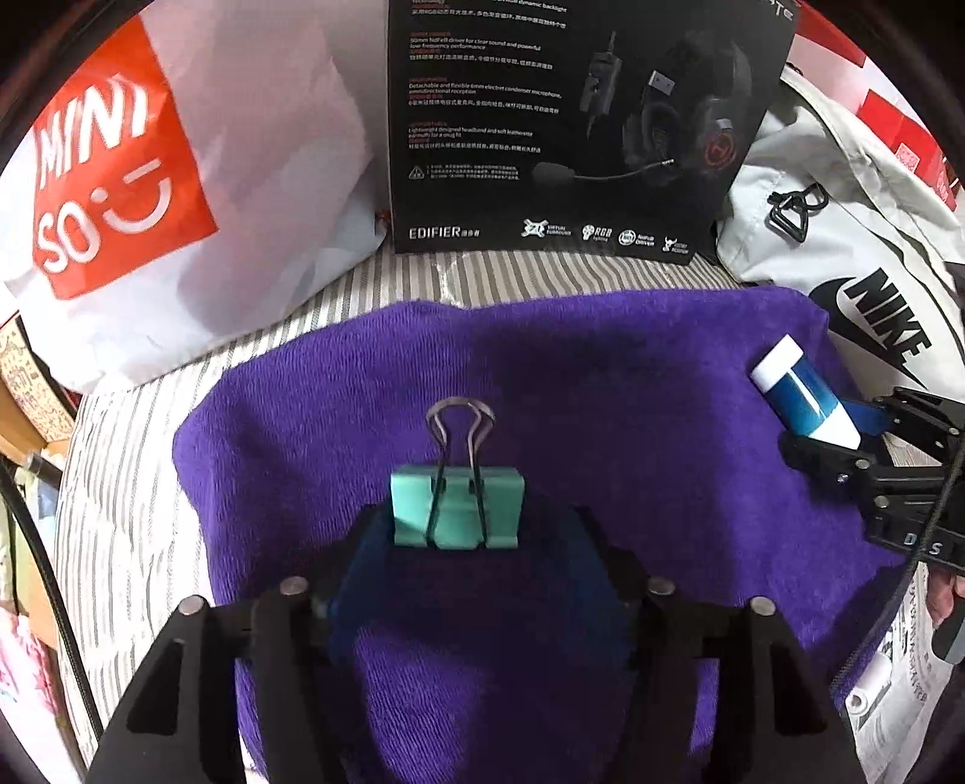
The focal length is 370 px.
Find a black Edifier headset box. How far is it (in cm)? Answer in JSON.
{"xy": [584, 126], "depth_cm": 13.4}
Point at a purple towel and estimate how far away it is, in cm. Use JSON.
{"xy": [628, 409], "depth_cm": 15.1}
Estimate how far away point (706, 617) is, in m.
0.06
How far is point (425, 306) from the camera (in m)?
0.13
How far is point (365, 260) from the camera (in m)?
0.19
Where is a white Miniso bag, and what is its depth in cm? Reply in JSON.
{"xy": [216, 210], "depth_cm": 8.2}
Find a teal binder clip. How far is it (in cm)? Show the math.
Pixel: (447, 507)
Edges: (393, 473), (518, 473)
Span in pixels = 518 - 393 = 125 px
Physical span ≈ 3.9 cm
Depth = focal length × physical span / span in pixels = 370 × 3.9 / 125 = 11.5 cm
